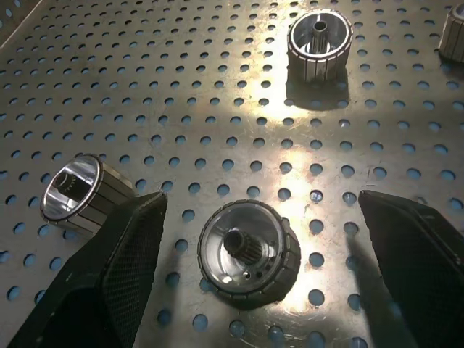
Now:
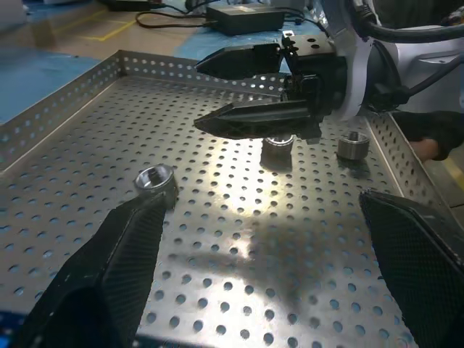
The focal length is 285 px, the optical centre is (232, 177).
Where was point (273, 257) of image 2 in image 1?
[317, 331]
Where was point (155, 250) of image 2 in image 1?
on the gripper
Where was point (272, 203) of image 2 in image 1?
[312, 191]
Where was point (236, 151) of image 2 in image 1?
[244, 83]
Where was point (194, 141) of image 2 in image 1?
[172, 75]
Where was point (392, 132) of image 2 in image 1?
out of view
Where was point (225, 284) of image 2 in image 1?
out of view
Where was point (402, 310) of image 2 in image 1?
on the gripper
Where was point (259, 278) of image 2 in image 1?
out of view
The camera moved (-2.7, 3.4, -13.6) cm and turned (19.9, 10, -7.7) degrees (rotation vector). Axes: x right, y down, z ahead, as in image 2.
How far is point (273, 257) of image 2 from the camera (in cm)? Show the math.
In image 1: (317, 331)
Lens distortion: small
Without the rotation = (317, 331) rotated by (-19.9, -10, 7.7) degrees = (248, 497)
Parallax in y = 497 − 257 = 240 px
Pixels from centre = 497 − 177 = 320 px
Depth = (focal length × move down − pixels from centre × move ahead) / parallax = (285 × 3.4 − 320 × (-13.6)) / 240 = (969 − (-4352)) / 240 = 5321 / 240 = 22.2 cm
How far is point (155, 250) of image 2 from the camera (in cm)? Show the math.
In image 1: it moves with the camera, so can't triangulate
Estimated depth ≈ 9.0 cm
